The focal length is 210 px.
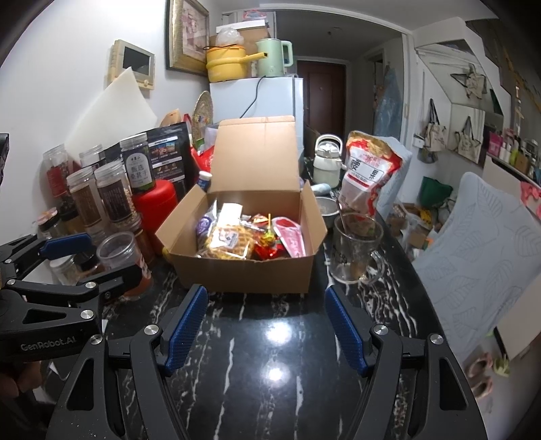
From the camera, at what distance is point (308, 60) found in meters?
2.701

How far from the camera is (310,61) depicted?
272.9cm

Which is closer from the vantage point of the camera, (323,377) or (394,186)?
(323,377)

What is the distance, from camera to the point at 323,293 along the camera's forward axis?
346 mm

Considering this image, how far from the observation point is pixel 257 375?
23.0 cm

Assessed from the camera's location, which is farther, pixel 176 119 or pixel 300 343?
pixel 176 119

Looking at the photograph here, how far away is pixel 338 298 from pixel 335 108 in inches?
159.90

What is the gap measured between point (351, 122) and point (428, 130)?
6.728 ft

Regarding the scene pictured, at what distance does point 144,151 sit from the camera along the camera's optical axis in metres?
0.326

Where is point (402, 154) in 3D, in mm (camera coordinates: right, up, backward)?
(457, 257, -554)

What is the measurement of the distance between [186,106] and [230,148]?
592 millimetres

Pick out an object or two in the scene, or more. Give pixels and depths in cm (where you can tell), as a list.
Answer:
- open cardboard box (243, 274): 31.9 cm
- glass mug (355, 250)

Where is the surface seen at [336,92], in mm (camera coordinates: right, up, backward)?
(1272, 2526, -3024)

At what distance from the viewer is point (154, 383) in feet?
0.162

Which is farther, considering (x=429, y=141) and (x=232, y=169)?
(x=429, y=141)

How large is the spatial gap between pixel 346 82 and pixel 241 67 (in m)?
3.061

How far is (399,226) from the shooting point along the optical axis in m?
1.533

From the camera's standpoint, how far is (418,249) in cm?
125.6
